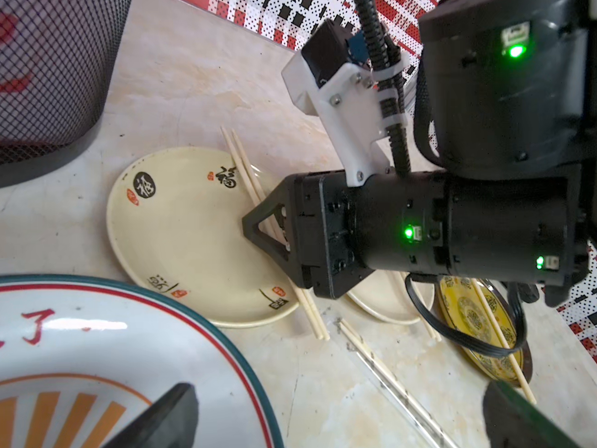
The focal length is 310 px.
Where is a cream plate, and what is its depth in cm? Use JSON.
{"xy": [180, 202], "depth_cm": 23.0}
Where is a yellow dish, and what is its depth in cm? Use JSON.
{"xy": [463, 311], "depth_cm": 36.7}
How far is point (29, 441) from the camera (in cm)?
12.2
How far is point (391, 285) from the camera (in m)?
0.316
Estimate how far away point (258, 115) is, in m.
0.369
